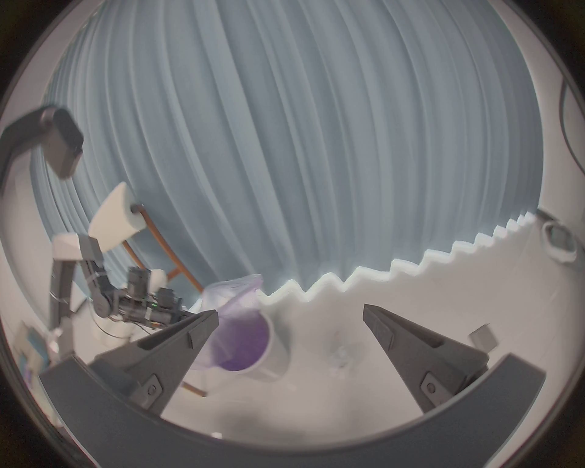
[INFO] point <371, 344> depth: 19 inches
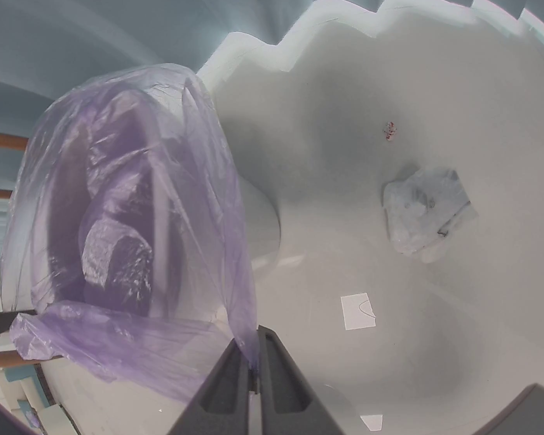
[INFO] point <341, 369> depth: 10 inches
